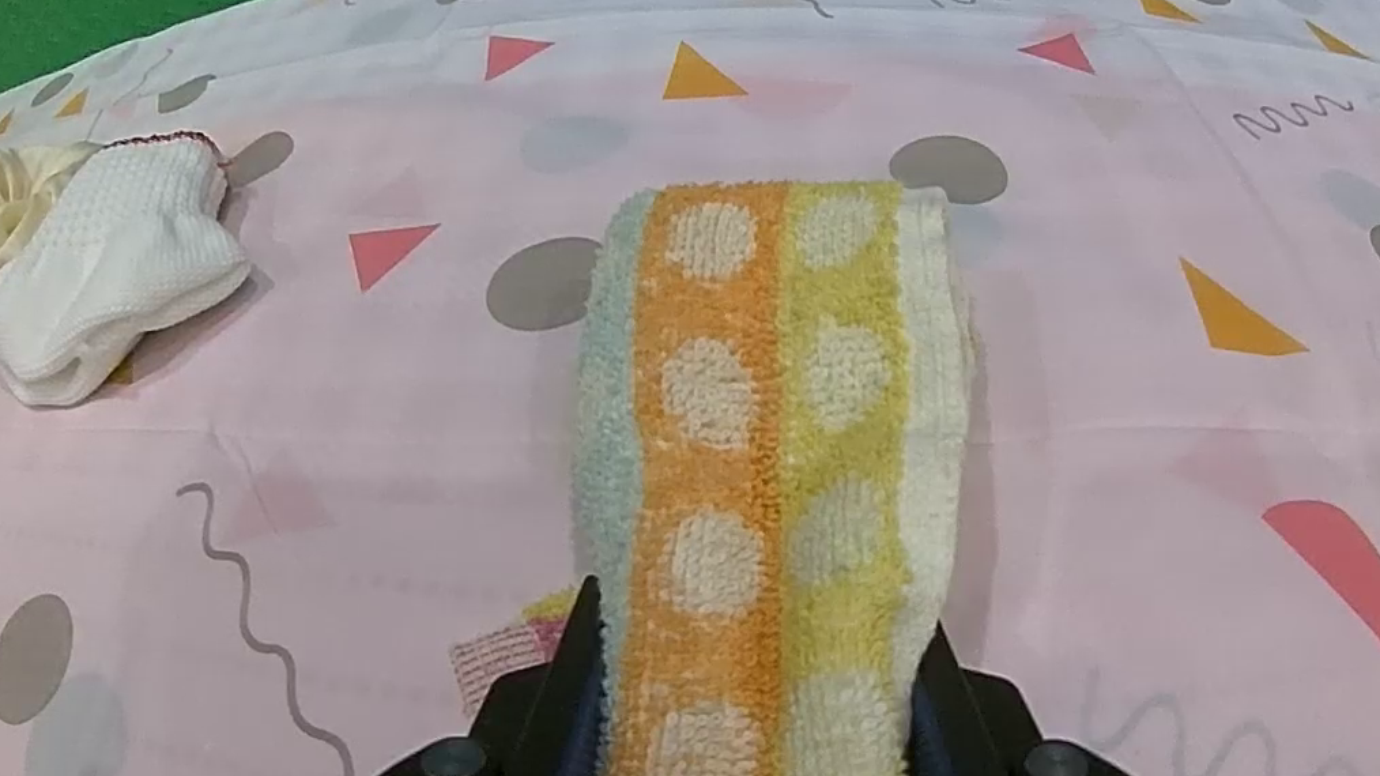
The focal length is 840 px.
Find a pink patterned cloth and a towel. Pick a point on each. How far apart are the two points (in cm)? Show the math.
Pink patterned cloth: pixel (1356, 488), depth ≈ 13.5 cm
Towel: pixel (773, 341), depth ≈ 11.7 cm
Gap in the image plane ≈ 12.2 cm
Depth gap = 13.5 − 11.7 = 1.8 cm
Distance = √(gap in the image plane² + depth gap²) = √(12.2² + 1.8²) = 12.3 cm
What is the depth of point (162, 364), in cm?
17.8
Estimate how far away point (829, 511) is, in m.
0.102
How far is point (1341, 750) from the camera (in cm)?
10.3
